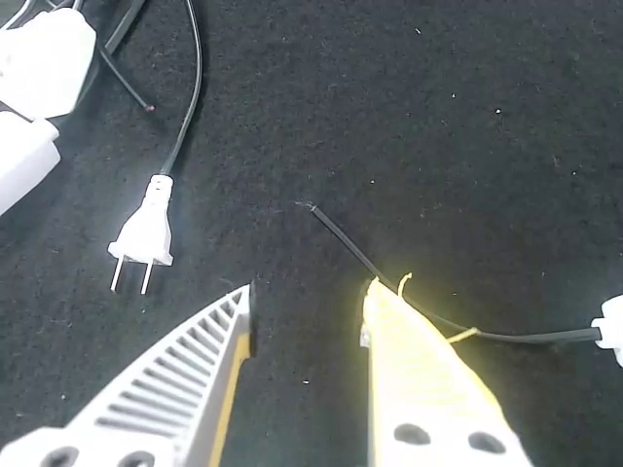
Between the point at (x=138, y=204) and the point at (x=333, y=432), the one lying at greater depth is the point at (x=138, y=204).
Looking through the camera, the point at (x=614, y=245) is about 19.3 cm away.
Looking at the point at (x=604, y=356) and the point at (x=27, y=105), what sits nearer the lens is the point at (x=604, y=356).
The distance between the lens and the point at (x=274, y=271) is 18.8 cm.
